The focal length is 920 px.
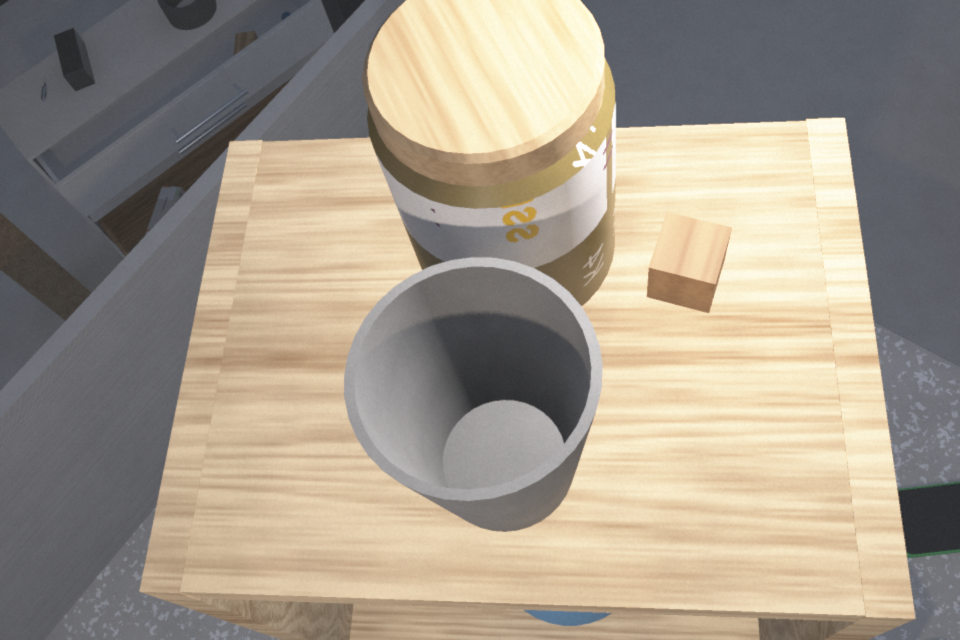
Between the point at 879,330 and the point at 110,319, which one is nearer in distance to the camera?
the point at 110,319

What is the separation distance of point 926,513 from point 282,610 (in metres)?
0.771

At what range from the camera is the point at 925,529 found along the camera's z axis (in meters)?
0.947

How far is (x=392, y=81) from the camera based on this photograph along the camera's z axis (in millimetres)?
262

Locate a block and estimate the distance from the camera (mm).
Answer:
(687, 262), 323 mm

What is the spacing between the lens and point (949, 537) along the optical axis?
94.0cm

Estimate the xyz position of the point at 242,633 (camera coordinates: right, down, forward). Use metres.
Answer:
(-0.259, 0.342, 1.002)

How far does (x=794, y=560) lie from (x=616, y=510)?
59mm

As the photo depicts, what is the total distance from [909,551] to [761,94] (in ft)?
5.033

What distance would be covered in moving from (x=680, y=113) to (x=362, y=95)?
1.411 m

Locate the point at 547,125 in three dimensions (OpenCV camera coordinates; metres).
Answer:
(0.018, -0.053, 0.249)

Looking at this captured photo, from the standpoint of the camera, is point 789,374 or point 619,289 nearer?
point 789,374

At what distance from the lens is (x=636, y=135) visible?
0.377m

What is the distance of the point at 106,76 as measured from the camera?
1769mm

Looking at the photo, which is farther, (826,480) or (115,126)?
(115,126)

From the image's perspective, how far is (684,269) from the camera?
32.2cm

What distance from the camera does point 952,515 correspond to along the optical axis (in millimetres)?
949

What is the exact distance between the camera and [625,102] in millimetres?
2277
